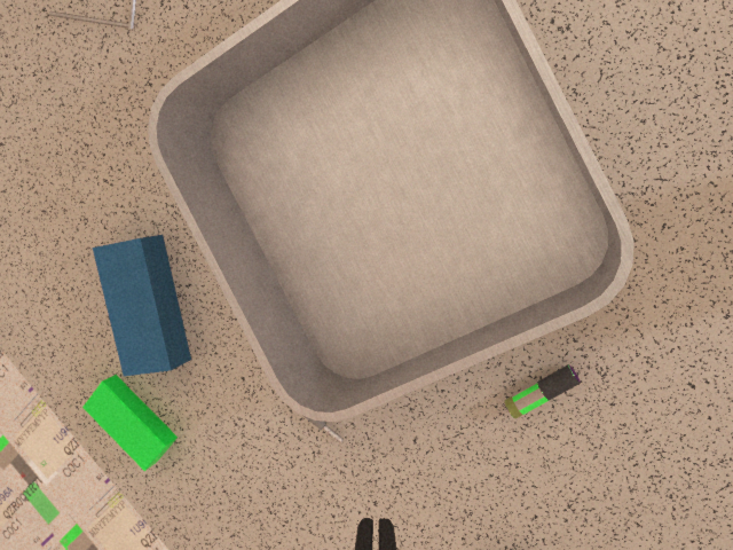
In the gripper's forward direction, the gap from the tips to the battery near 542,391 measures 9.7 inches.
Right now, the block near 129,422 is 16.7 inches from the gripper tips.
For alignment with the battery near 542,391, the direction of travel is right.
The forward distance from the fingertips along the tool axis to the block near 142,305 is 12.4 inches.
